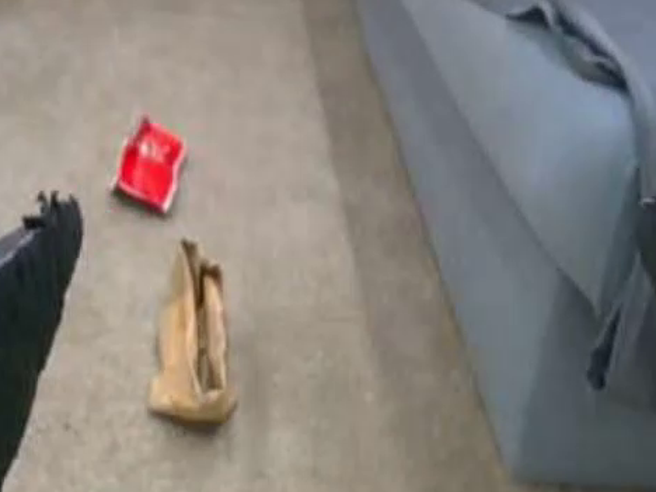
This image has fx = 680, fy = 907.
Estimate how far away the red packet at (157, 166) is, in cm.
92.8
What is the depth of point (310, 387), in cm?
71.1
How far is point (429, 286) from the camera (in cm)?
86.7
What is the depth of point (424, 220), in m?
0.97
